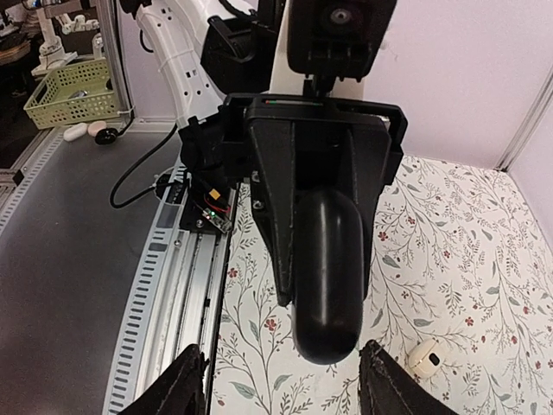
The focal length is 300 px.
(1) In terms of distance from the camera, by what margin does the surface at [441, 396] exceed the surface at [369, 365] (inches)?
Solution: 8.7 inches.
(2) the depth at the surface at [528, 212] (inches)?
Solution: 21.5 inches.
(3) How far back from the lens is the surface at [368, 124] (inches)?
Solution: 5.2 inches.
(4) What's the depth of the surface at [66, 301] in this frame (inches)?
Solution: 13.5 inches.
